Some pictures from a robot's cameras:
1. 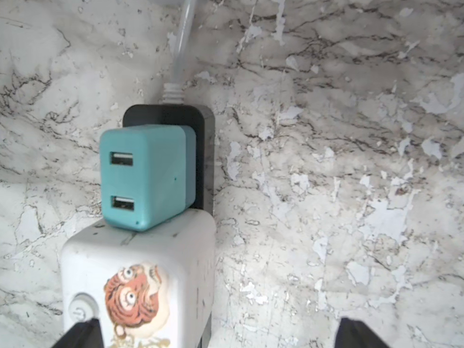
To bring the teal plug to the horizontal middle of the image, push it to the right.
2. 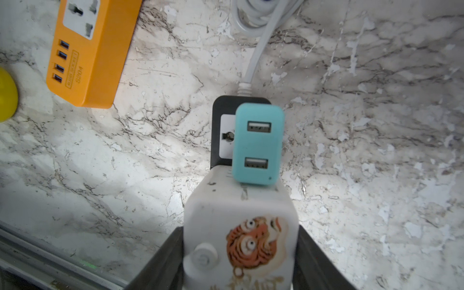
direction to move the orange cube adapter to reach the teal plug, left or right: right
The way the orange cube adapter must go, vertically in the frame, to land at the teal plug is down.
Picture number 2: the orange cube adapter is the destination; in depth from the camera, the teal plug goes farther
